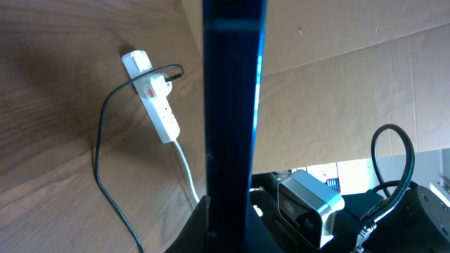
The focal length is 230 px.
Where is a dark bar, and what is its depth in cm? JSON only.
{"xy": [233, 17], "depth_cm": 4.2}
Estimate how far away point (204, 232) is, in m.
0.066
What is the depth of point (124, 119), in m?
0.429
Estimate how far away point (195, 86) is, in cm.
76.9
